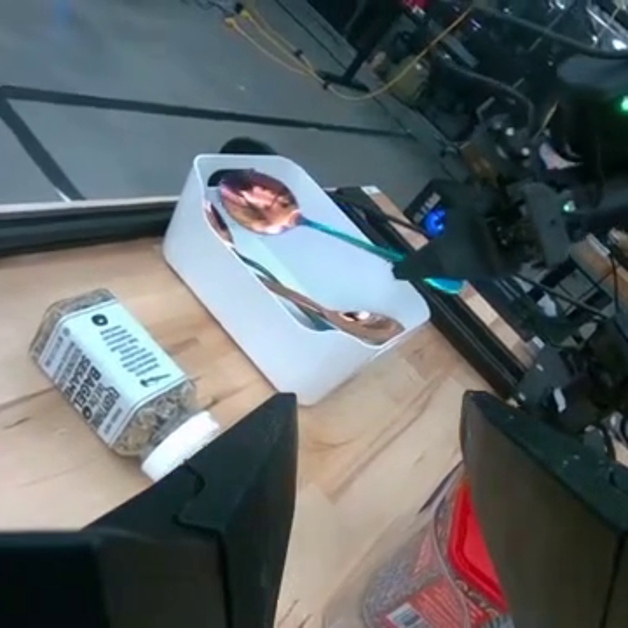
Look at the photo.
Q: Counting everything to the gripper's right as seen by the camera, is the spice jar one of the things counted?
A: no
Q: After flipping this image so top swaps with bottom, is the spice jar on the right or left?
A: left
